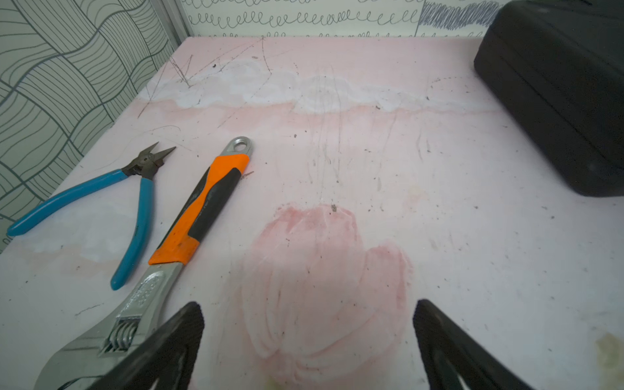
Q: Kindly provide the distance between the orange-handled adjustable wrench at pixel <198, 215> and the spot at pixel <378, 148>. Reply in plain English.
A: I get 0.161 m.
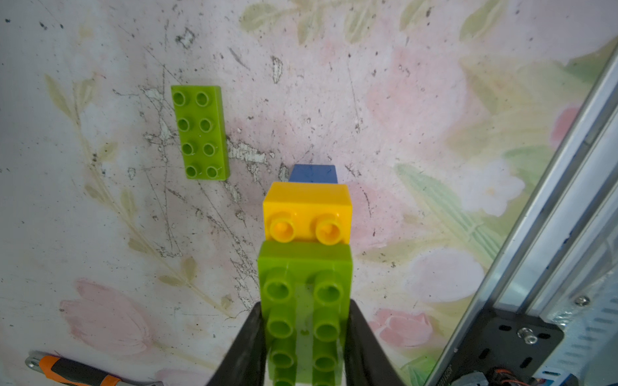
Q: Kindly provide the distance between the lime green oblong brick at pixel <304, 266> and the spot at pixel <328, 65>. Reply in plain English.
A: I get 0.127 m.
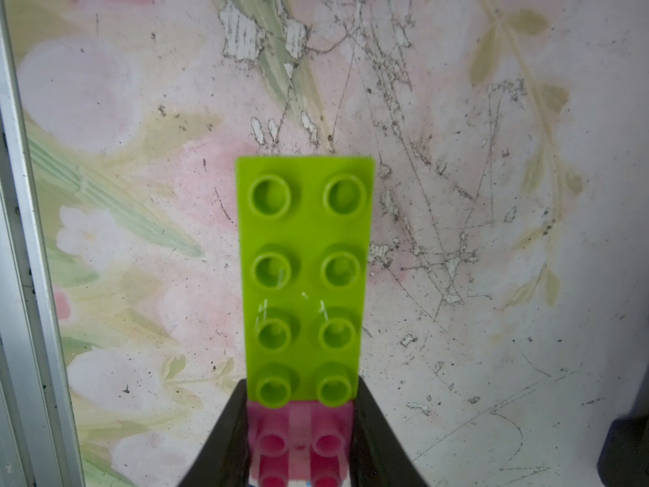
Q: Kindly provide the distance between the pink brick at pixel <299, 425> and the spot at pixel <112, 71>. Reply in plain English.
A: I get 0.193 m.
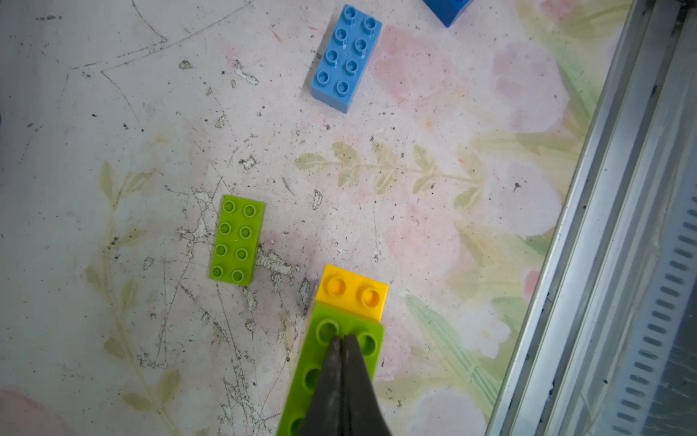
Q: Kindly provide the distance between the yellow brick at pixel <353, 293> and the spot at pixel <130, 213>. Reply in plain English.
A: I get 0.200 m.
